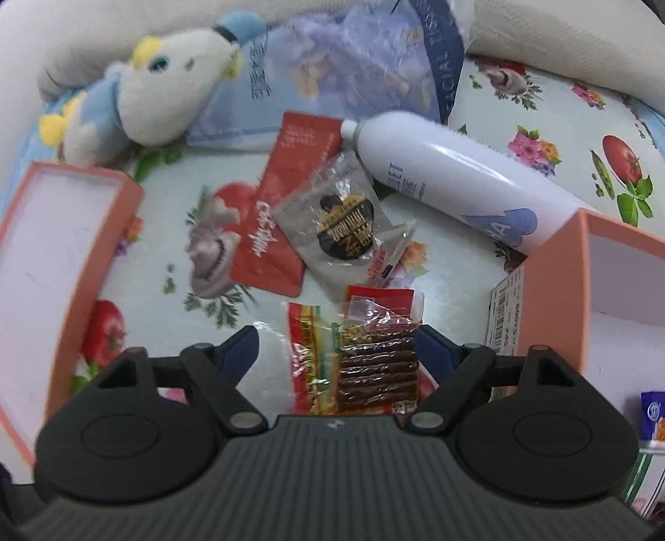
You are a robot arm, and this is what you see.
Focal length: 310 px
[request] Tell me how far into the scene the red sachet sits, measured from the camera. Give it in inches.
[reply] Roughly 8.9 in.
[request] how far the spot at (x=415, y=74) from the plush toy at (x=158, y=92)
Give it in inches.
[reply] Close to 8.4 in.
[request] Estimate how far from the lens the spot at (x=505, y=259) is. Give it in inches.
[reply] It's about 8.3 in away.
[request] Please identify which of the white spray bottle at (x=449, y=175) and the spot at (x=255, y=213) is nearest the camera.
[reply] The white spray bottle at (x=449, y=175) is in front.
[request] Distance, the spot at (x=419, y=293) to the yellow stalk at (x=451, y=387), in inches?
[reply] I'd need a view that shows the yellow stalk, and this one doesn't.
